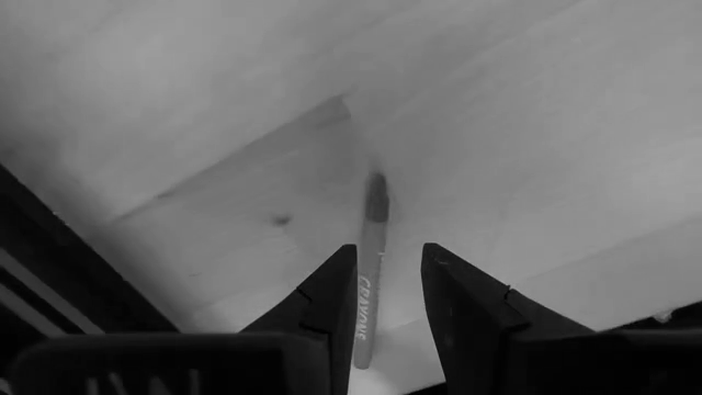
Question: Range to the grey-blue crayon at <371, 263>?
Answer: 13.2 cm

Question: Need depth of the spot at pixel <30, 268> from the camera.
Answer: 11.7 cm

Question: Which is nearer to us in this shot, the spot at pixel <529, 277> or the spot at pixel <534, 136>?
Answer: The spot at pixel <534, 136>

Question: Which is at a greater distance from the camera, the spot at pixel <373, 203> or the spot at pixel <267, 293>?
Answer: The spot at pixel <267, 293>

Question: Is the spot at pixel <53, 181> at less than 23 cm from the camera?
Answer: Yes

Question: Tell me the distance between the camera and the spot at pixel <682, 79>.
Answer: 10.2 cm

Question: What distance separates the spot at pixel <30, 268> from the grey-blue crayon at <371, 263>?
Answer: 11.5 cm

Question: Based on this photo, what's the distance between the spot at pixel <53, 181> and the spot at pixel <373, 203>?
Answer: 10.8 cm

